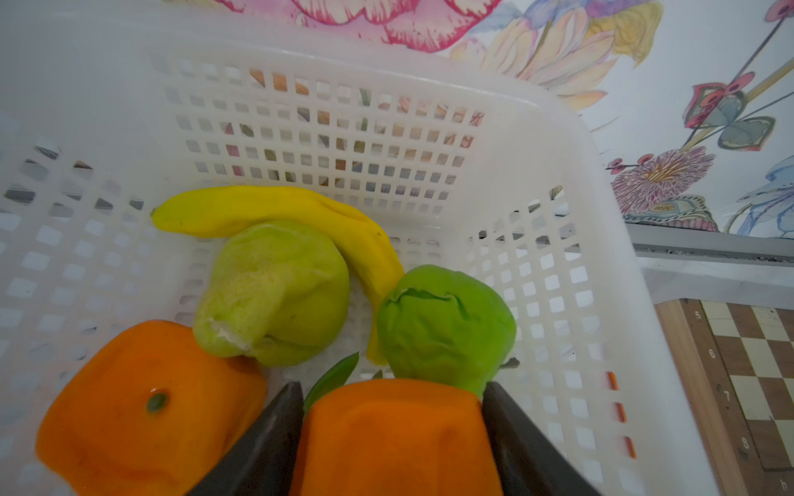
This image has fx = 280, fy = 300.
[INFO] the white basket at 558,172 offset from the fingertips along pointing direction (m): 0.078
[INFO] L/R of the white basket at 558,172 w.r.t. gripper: right
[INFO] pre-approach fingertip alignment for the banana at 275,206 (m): 0.065 to the left, then 0.034 up
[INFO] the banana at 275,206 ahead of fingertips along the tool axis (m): 0.089
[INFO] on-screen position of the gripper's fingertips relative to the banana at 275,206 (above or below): below
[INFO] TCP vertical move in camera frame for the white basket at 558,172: up
